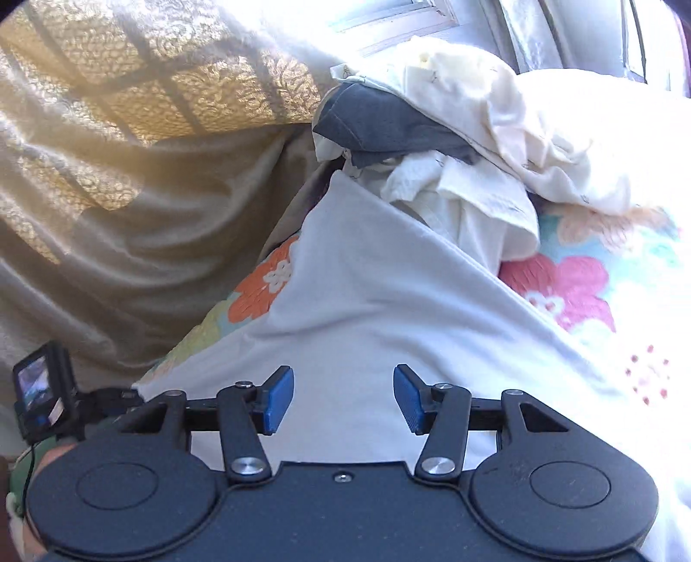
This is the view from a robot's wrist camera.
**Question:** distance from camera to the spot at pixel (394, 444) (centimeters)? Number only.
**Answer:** 25.0

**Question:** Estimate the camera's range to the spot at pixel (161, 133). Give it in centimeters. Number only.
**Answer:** 48.4

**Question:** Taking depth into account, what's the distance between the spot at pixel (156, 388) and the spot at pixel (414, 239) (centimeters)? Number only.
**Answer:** 42.9

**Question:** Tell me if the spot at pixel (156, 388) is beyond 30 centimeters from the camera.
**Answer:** Yes

